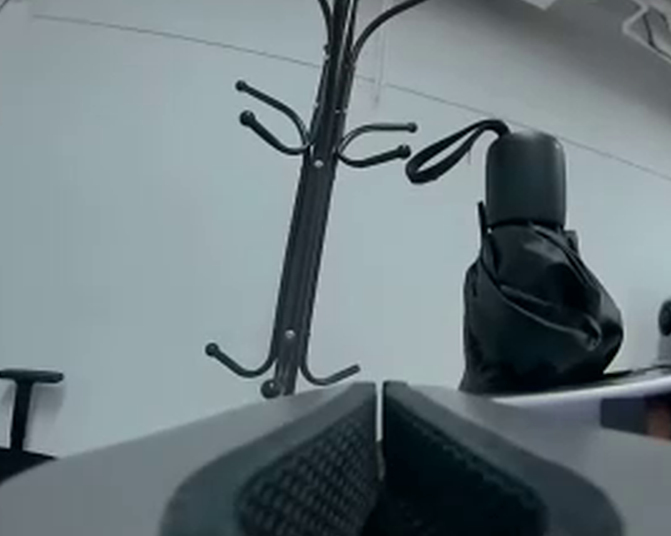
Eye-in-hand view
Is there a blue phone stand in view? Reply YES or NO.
NO

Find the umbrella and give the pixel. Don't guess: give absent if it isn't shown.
<532, 294>

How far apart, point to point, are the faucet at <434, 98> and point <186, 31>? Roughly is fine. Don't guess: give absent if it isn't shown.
absent

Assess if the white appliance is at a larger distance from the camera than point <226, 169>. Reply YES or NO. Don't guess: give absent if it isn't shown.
absent

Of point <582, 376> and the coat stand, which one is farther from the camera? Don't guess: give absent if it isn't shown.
The coat stand, I'd say.

